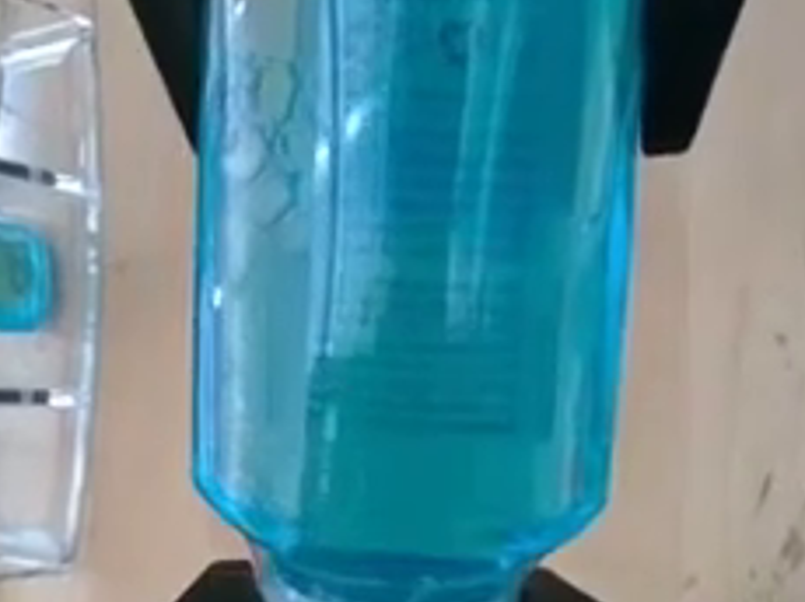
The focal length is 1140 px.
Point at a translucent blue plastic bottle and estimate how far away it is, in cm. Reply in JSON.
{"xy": [421, 131], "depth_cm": 8.0}
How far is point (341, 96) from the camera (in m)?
0.08
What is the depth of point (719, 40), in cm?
8.5
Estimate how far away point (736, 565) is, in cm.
24.7
